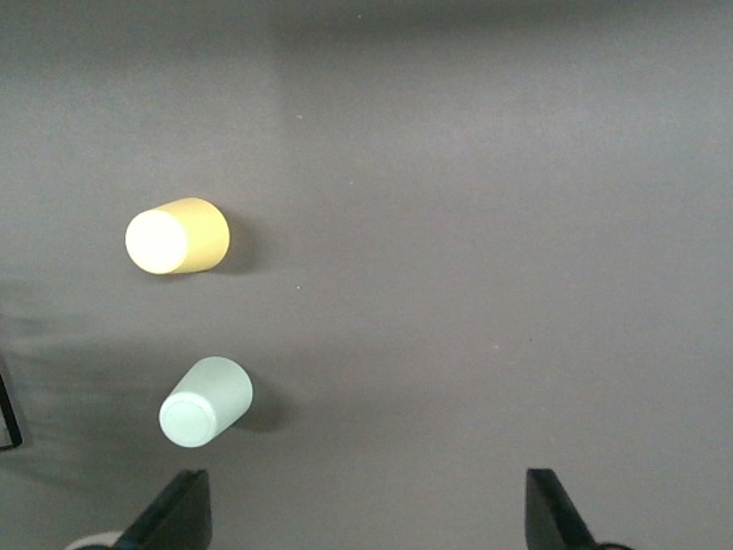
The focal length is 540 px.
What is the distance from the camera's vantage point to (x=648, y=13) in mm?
500

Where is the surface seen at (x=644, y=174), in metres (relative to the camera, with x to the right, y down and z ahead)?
(0.275, -0.099, 0.522)

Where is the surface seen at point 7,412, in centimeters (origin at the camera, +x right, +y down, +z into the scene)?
(-40.3, 15.6, 61.4)

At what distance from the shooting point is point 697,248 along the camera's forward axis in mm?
529

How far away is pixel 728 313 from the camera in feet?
1.759

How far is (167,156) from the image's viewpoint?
0.559m

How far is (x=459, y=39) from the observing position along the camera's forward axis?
518mm

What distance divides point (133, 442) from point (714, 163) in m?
0.683

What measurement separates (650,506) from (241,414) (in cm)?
46.5

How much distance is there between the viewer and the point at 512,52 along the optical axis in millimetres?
516

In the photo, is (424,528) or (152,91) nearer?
(152,91)

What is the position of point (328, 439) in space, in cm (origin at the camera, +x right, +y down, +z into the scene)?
(-4.2, 18.3, 59.4)

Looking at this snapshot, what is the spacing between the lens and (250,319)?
580mm

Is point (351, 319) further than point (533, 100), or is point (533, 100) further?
point (351, 319)

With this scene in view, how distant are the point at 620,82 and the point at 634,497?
17.43 inches

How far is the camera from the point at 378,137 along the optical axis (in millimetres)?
539

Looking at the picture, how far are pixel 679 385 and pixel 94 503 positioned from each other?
0.674m

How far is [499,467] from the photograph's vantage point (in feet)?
1.912

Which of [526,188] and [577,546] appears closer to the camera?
[577,546]

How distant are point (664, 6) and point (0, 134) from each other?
2.177ft

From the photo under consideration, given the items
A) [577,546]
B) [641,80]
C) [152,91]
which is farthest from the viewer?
[152,91]

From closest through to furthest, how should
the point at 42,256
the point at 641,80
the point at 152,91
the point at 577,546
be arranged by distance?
1. the point at 577,546
2. the point at 641,80
3. the point at 152,91
4. the point at 42,256

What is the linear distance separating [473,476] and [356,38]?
18.68 inches
